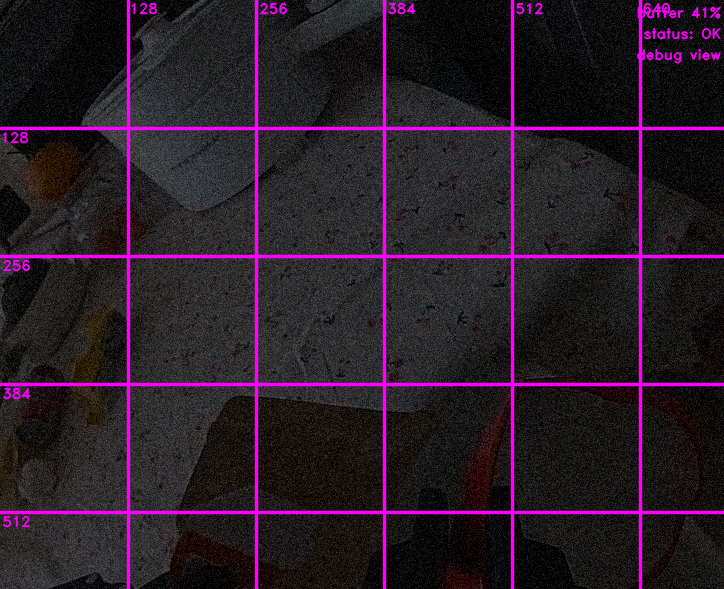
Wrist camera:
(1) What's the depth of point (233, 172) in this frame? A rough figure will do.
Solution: Approximately 19 inches
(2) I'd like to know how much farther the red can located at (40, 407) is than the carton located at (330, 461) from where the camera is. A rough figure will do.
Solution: Approximately 11 inches
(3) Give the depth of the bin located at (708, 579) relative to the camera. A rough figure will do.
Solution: Approximately 7 inches
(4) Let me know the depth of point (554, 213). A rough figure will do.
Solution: Approximately 11 inches
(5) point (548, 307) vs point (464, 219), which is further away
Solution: Point (464, 219)
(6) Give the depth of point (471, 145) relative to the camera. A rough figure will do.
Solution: Approximately 14 inches
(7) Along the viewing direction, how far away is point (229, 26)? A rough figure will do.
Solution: Approximately 17 inches
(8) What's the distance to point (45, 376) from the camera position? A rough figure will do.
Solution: Approximately 21 inches
